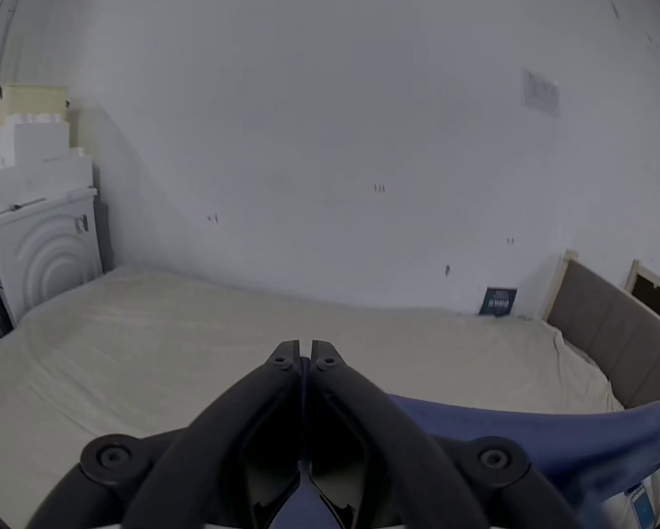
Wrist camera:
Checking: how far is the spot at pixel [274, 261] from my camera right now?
The picture puts the spot at pixel [274, 261] at a depth of 1.117 m.
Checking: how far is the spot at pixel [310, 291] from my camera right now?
Measured from the camera, the spot at pixel [310, 291] is 1.160 m away.
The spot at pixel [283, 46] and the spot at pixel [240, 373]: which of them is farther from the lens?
Out of the spot at pixel [283, 46] and the spot at pixel [240, 373], the one further from the camera is the spot at pixel [283, 46].
